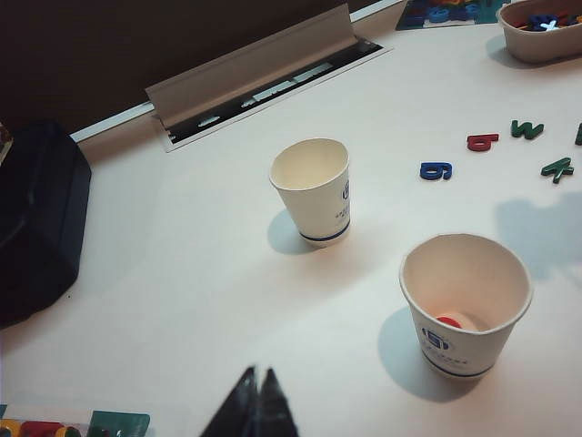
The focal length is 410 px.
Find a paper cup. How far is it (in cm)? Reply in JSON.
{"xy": [466, 305], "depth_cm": 30.4}
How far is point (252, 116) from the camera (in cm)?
61.9
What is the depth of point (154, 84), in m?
0.68
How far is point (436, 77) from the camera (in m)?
0.57
